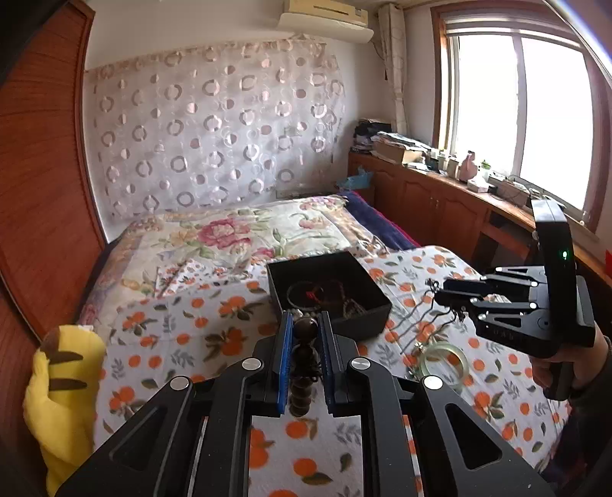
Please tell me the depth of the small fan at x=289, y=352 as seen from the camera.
Can't see any small fan
What's the distance from my viewpoint to the surface at x=450, y=167?
Roughly 1.452m
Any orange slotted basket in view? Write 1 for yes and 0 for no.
0
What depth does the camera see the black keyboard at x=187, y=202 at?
Not in view
Are the camera and the orange-print bedspread at x=214, y=337 less than 0.1m apart? Write 1 for yes and 0 for no.
0
What distance separates the surface at x=495, y=244 from the surface at x=467, y=276?
Roughly 1.282m
